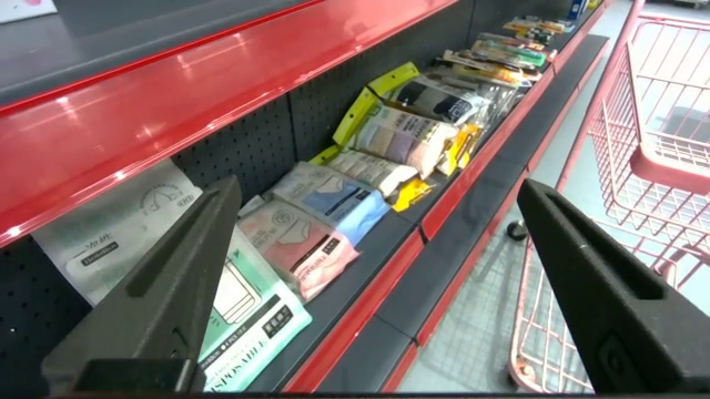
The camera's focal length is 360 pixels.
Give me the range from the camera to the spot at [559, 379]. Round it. About 36 in
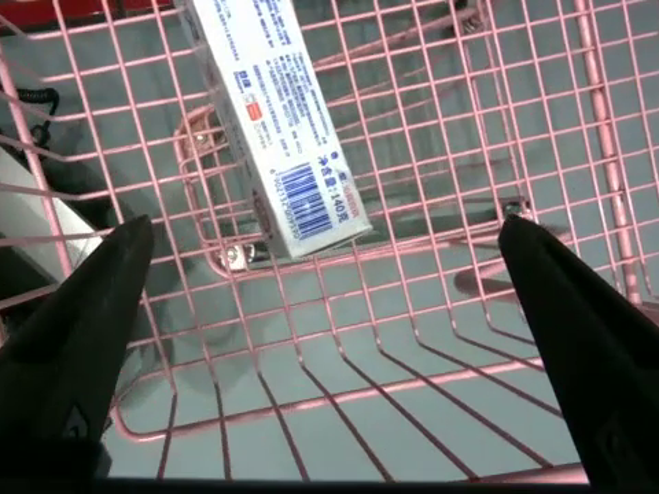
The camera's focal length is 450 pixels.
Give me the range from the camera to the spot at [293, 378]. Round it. About 36 in
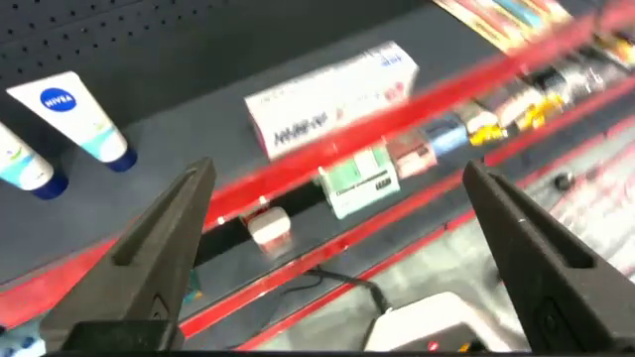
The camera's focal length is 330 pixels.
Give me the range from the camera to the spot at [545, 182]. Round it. About 54 in
